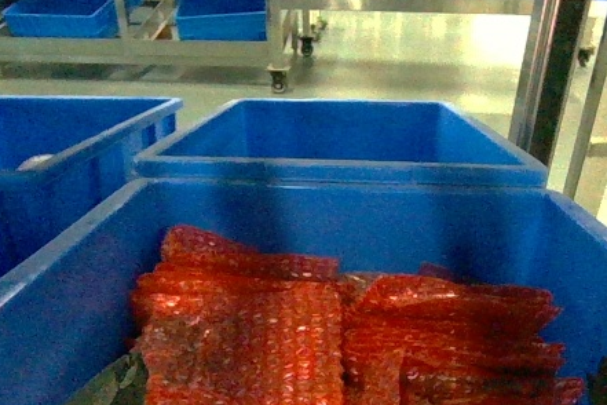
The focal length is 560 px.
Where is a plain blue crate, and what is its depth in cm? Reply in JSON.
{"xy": [292, 141], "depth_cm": 91.7}
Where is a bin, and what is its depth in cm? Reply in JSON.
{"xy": [55, 313], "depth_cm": 30.3}
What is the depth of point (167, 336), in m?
0.367
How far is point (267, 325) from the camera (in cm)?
36.6
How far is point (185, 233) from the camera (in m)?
0.432
